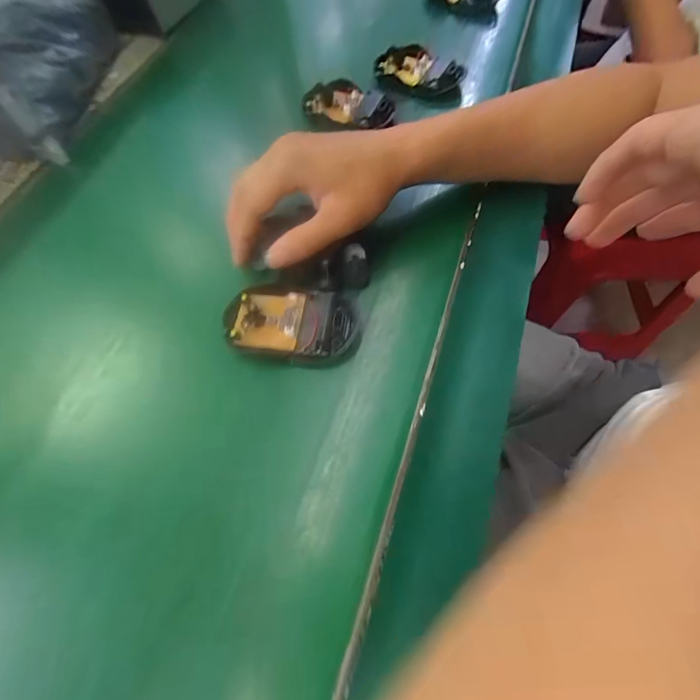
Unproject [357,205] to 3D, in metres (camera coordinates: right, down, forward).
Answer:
(0.007, -0.096, 0.253)

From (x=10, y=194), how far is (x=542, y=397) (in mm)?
559

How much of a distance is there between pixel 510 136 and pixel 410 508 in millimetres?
263

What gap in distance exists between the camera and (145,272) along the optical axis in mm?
913

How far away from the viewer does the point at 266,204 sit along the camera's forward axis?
10.14 inches

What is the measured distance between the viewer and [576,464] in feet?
1.132

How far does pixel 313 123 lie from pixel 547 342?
35.3 cm

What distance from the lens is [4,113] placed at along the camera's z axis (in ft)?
1.227

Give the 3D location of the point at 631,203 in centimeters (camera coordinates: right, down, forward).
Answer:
(13.6, -7.0, 17.2)

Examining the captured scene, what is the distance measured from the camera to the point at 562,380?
0.392 m

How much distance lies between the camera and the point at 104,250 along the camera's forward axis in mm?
802

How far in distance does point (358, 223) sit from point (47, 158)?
1.134 feet

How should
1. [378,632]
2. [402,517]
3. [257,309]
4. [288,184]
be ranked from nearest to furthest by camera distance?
[378,632] < [402,517] < [288,184] < [257,309]

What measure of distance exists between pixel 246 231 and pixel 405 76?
0.262m

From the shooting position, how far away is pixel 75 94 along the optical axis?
397 millimetres

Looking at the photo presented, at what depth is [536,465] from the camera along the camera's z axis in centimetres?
33.8

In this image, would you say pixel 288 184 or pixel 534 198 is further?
pixel 534 198

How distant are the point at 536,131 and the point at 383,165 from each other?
0.386 feet

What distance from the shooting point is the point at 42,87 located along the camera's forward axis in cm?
38.3

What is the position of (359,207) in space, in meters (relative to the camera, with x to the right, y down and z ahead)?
(0.009, -0.096, 0.255)

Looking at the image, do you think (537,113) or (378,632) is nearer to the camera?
(378,632)

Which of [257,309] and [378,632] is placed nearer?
[378,632]

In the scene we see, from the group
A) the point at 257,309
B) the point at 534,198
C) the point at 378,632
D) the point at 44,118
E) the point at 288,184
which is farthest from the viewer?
the point at 44,118
